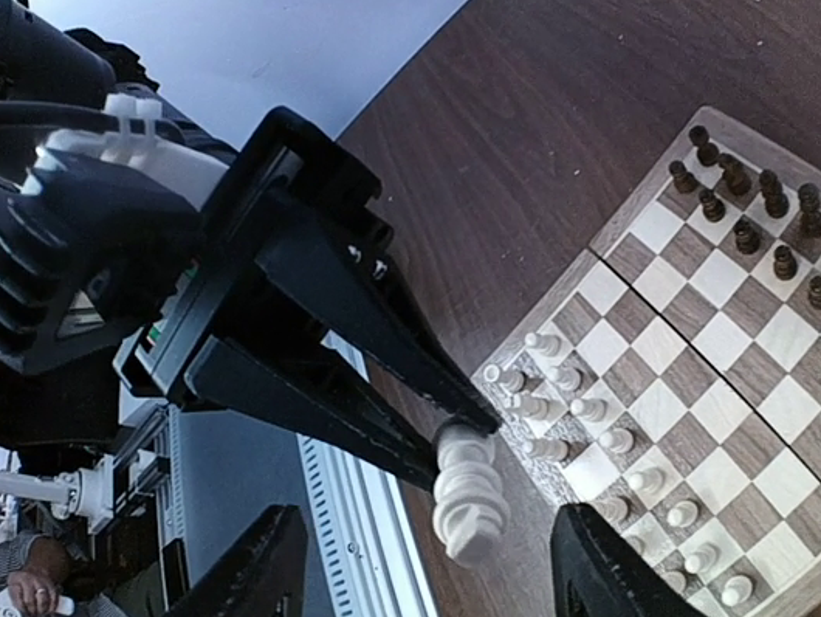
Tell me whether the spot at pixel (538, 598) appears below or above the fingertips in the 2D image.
below
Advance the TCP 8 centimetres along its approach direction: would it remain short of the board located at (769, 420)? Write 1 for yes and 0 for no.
1
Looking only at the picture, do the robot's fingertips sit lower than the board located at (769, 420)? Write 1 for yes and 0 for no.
1
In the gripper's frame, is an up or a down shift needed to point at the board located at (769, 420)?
down
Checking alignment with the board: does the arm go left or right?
right
